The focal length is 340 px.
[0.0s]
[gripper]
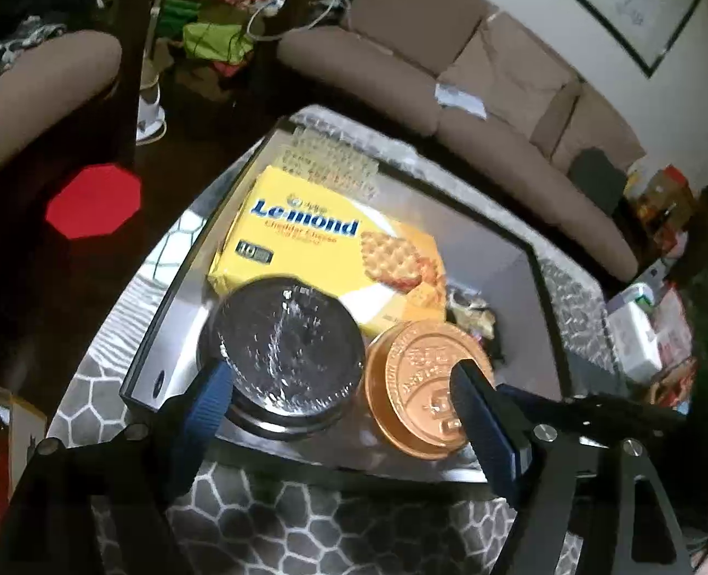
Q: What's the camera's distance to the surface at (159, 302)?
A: 26.4 cm
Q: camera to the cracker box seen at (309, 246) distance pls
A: 28.5 cm
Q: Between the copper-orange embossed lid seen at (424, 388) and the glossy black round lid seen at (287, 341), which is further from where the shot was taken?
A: The copper-orange embossed lid
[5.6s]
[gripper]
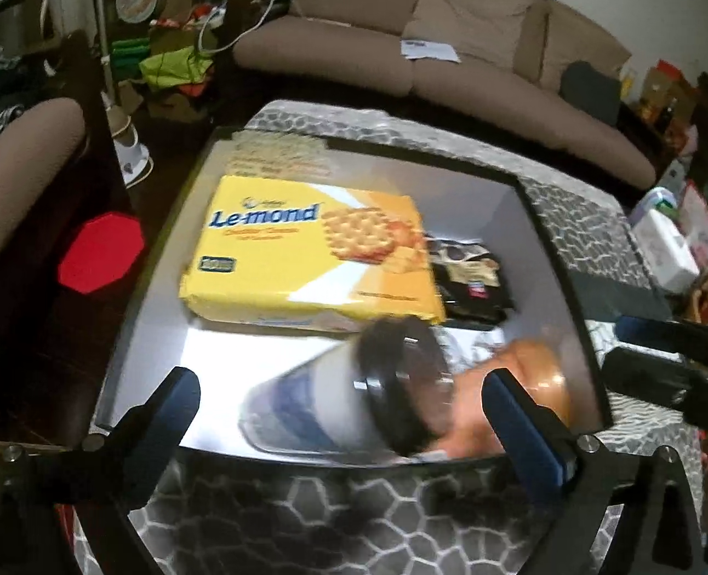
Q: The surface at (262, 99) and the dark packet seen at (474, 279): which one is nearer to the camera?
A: The dark packet seen at (474, 279)
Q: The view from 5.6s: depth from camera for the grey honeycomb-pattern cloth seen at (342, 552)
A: 20.4 cm
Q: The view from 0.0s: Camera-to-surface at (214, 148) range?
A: 96.7 cm
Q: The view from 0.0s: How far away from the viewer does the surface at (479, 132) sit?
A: 103.5 cm
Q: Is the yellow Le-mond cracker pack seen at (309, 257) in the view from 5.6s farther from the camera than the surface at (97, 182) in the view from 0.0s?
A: No
